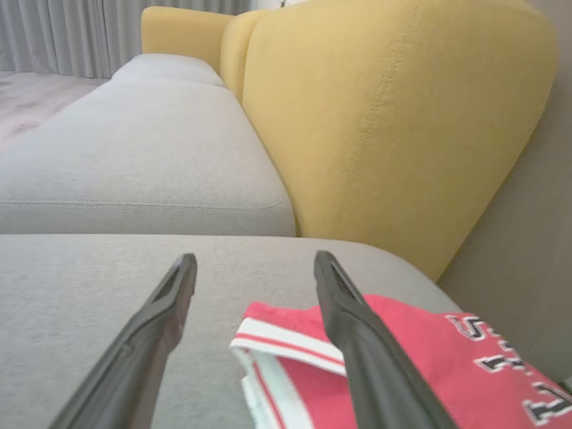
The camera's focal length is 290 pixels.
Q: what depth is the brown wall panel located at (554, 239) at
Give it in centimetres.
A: 48 centimetres
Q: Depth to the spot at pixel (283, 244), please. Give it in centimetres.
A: 37 centimetres
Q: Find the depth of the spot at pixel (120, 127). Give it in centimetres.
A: 61 centimetres
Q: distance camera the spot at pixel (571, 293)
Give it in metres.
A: 0.48 metres
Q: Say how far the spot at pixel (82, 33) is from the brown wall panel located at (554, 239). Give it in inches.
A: 143 inches
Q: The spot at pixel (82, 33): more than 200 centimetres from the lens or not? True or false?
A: true
